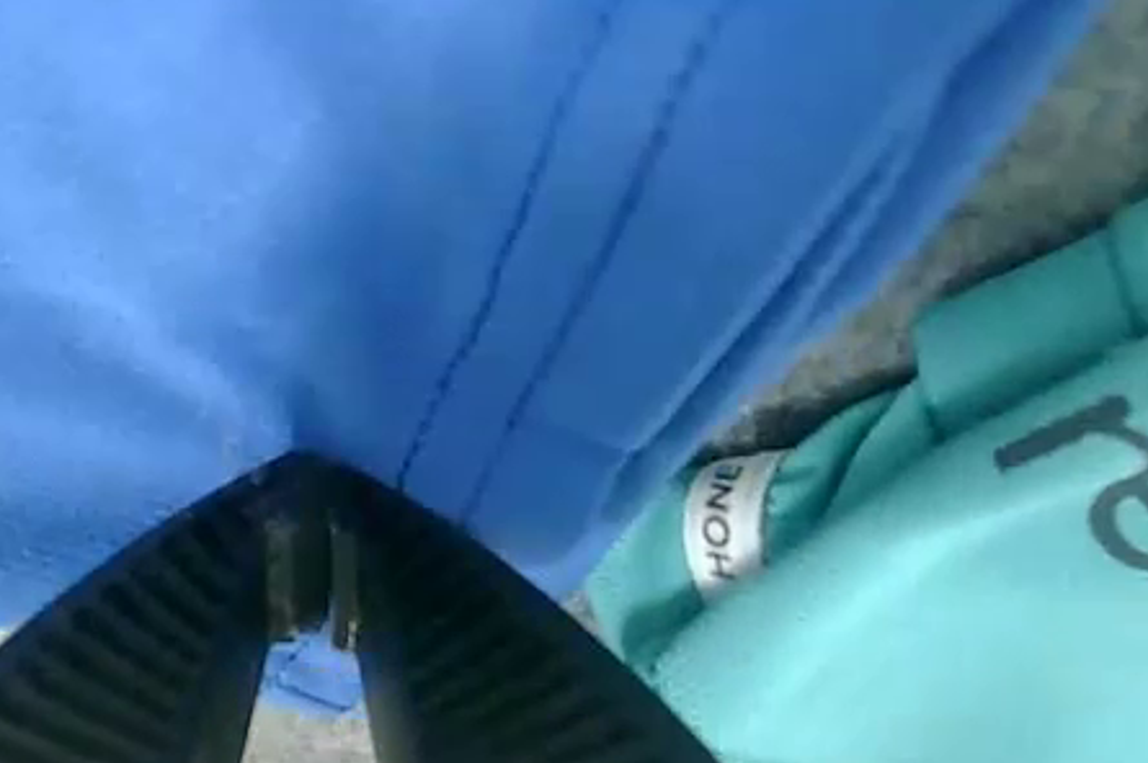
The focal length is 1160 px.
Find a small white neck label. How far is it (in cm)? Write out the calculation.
Position in the image: (731, 521)
Edge pixels: (709, 590), (739, 457)
Span in pixels = √((739 - 709)² + (590 - 457)²) = 136 px
True span ≈ 1.5 cm
Distance from the camera = focal length · true span / span in pixels = 1160 · 1.5 / 136 = 12.8 cm
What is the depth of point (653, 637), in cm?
14.1
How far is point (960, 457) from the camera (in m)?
0.111
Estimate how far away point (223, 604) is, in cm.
10.7
